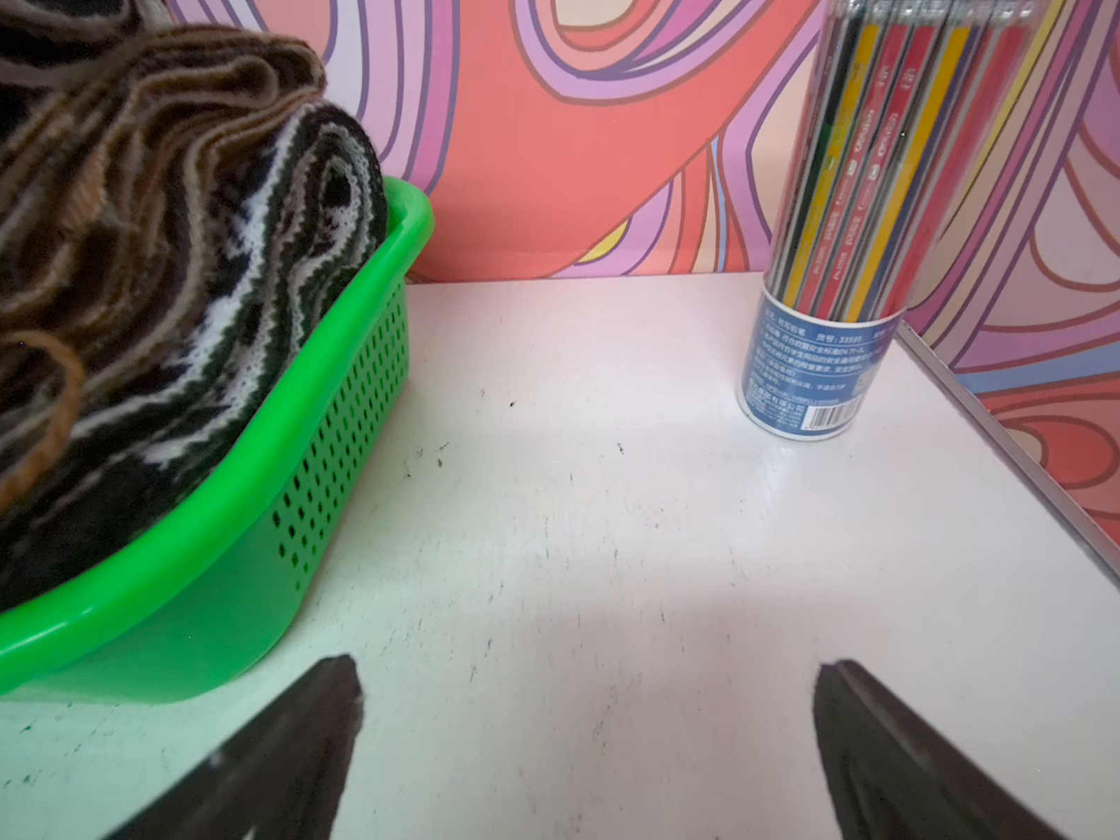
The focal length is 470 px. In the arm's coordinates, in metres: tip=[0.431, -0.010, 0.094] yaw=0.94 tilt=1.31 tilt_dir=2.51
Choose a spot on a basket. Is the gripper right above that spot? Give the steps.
Basket: pixel (355, 408)
Going straight down, the gripper lands at: (594, 799)
Gap right in the picture: about -0.109 m
Gap up in the picture: about 0.120 m
Picture right, in the arm's axes = (cos(yaw), sin(yaw)) = (cos(0.94), sin(0.94)) = (0.590, 0.808)
Picture up, in the arm's axes = (-sin(yaw), cos(yaw)) = (-0.808, 0.590)
Move = gap right * picture right + gap up * picture up = -0.109 * (0.590, 0.808) + 0.120 * (-0.808, 0.590) = (-0.161, -0.017) m
Goal = tip + move = (0.431, -0.010) + (-0.161, -0.017) = (0.270, -0.027) m
Length of the move = sqrt((-0.161)^2 + (-0.017)^2) = 0.162 m
Lined up (within 0.02 m)? 0.162 >= 0.02, so no
